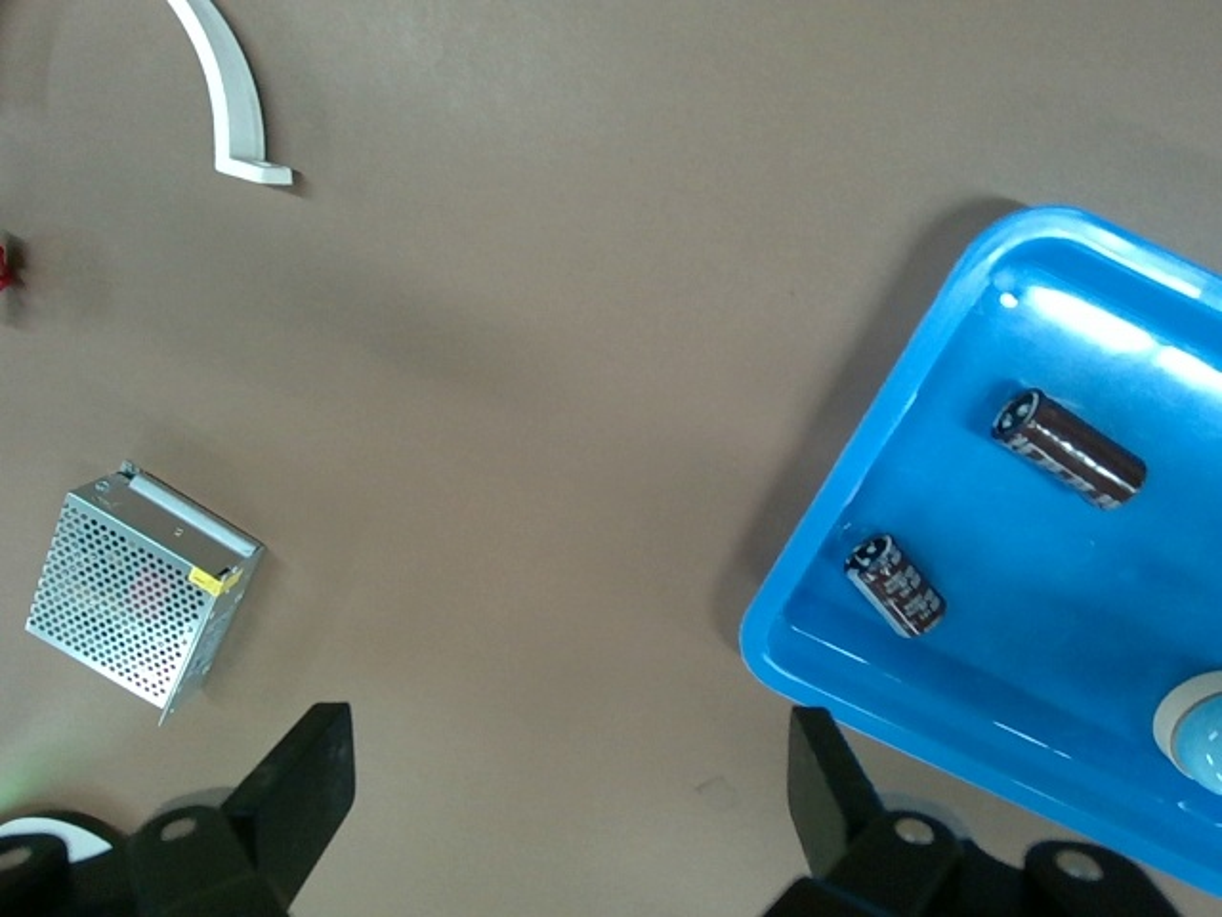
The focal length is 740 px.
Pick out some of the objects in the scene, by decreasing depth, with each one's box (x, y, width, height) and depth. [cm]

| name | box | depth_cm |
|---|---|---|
| metal power supply | [27, 462, 236, 260] | 41.8 |
| blue plastic tray | [741, 208, 481, 686] | 39.7 |
| black cylindrical capacitor | [844, 535, 101, 103] | 35.9 |
| white curved plastic part | [168, 0, 124, 185] | 34.7 |
| black cylindrical capacitor | [993, 390, 153, 120] | 32.7 |

